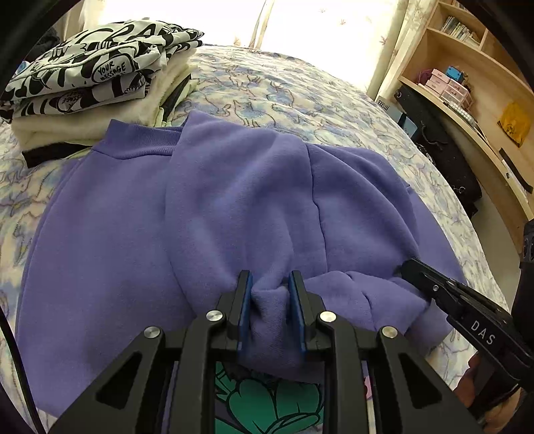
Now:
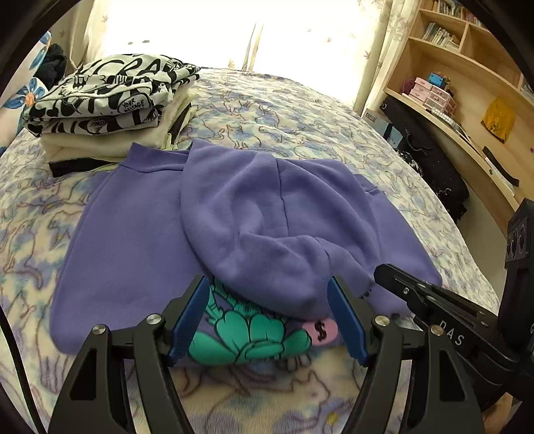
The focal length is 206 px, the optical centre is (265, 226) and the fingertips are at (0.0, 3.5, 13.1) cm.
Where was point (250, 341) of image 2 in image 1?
[277, 418]
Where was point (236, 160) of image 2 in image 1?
[250, 144]
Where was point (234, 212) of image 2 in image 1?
[249, 227]
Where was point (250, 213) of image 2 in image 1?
[273, 226]
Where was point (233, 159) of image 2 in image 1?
[246, 141]
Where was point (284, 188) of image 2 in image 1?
[318, 188]
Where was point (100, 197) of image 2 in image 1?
[62, 194]
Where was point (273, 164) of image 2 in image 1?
[303, 151]
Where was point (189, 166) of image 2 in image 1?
[181, 149]
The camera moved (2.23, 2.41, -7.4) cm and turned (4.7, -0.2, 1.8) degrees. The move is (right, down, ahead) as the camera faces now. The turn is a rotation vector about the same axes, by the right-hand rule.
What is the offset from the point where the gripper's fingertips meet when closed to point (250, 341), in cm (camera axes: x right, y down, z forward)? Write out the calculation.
Same point in image 1: (277, 418)
Lens distortion: too large to triangulate
Depth: about 14.1 cm
Right of the camera: about -1.2 cm
Down from the camera: about 8.9 cm
From the fingertips = (right, down, depth) - fingertips = (-1.2, 8.9, 14.1) - (0.0, 3.5, 13.1) = (-1.2, 5.4, 1.0) cm
Between the fingers? no
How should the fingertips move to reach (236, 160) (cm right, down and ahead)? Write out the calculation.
Same point in image 1: (250, 144)
Lens distortion: small
Without the rotation = (250, 144) rotated by (-4.7, 0.2, -1.8) degrees = (249, 163)
Disparity in x = 249 - 236 = 13 px
Pixels from centre = 249 - 265 = -16 px
Depth = (focal length * move right - pixels from centre * move ahead) / disparity = (206 * 2.23 - (-16) * (-7.4)) / 13 = (459.38 - 118.4) / 13 = 340.98 / 13 = 26.2 cm
Right of the camera: about -3.9 cm
Down from the camera: about -8.7 cm
From the fingertips = (right, down, depth) - fingertips = (-3.9, -8.7, 26.2) - (0.0, 3.5, 13.1) = (-3.9, -12.2, 13.1) cm
Between the fingers? no
